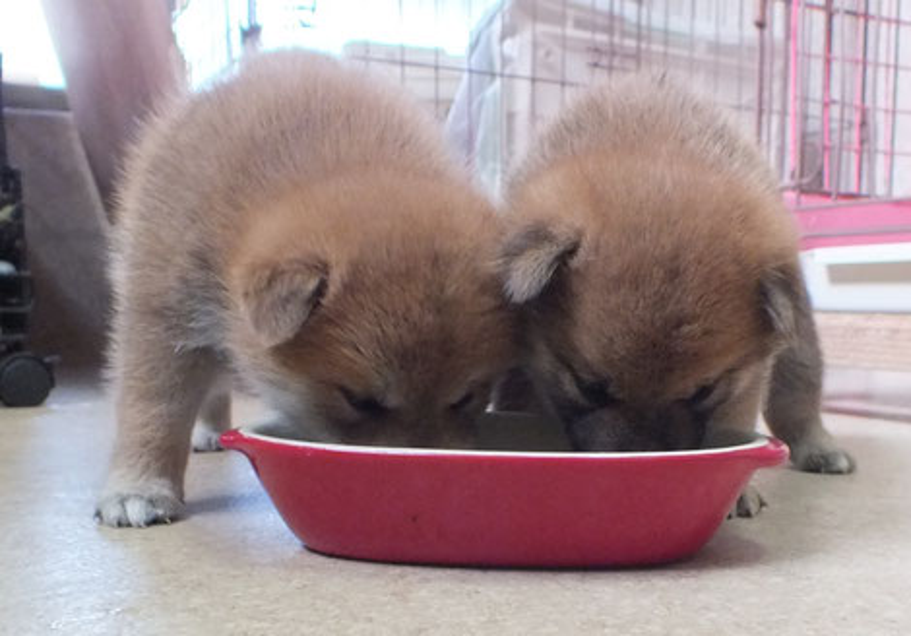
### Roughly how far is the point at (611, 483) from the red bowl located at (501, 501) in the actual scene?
4.3 cm.

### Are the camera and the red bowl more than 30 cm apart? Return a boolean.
True

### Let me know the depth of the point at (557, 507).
62.3 cm.

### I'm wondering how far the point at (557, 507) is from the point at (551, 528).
1.2 cm.

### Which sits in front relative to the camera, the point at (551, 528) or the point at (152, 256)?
The point at (551, 528).

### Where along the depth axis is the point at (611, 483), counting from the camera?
62.0 cm.

